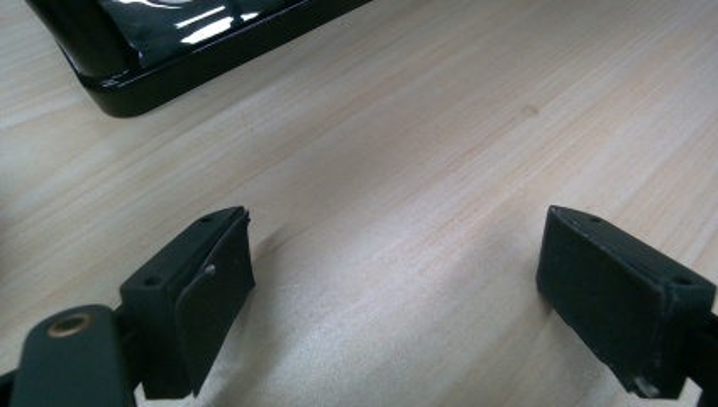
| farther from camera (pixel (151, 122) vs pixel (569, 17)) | pixel (569, 17) |
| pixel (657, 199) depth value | 4.6 in |
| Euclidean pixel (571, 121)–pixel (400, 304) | 3.6 in |
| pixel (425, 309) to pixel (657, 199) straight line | 3.3 in |
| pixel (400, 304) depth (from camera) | 3.9 in |
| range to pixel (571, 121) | 5.1 in |
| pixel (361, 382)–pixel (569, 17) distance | 6.6 in |
